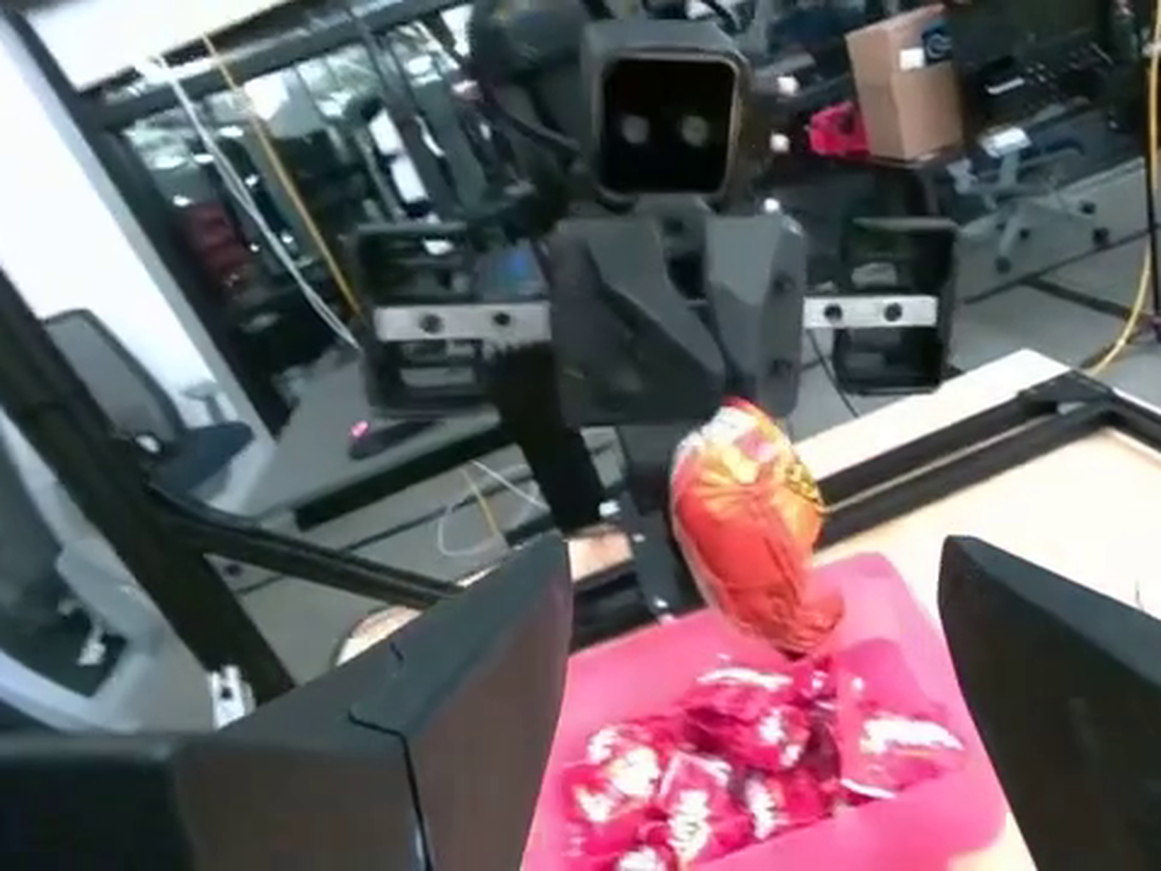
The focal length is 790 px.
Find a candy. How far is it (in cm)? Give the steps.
Location: (748, 538)
Endpoints: (703, 426), (815, 649)
Apparent span = √((815 − 703)² + (649 − 426)²) = 250 px
True span ≈ 5.6 cm
Depth = focal length × true span / apparent span = 790 × 5.6 / 250 = 17.7 cm
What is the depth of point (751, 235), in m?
0.22
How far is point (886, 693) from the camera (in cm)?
46.8
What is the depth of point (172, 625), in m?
0.56
